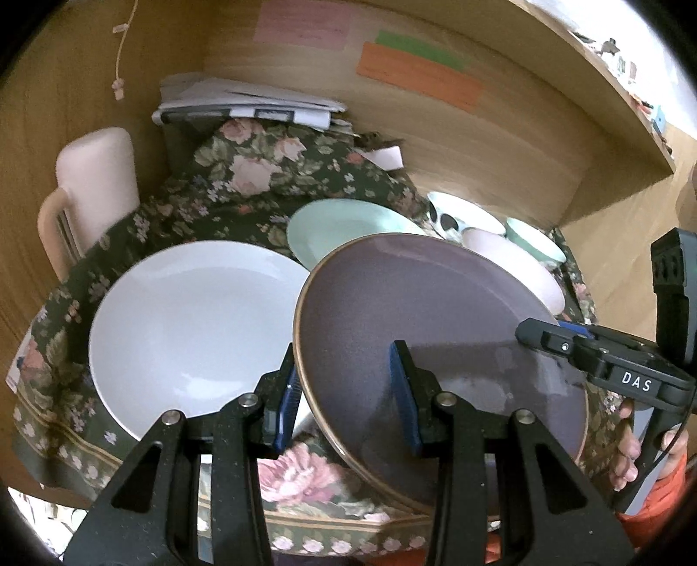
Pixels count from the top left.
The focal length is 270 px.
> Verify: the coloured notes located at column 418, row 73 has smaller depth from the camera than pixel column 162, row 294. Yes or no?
No.
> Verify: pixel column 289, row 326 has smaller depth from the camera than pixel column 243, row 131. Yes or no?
Yes.
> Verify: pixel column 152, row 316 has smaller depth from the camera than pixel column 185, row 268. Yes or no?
Yes.
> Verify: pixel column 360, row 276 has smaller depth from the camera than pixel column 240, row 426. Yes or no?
No.
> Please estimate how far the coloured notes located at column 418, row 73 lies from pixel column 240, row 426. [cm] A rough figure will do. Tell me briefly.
Close to 47 cm.
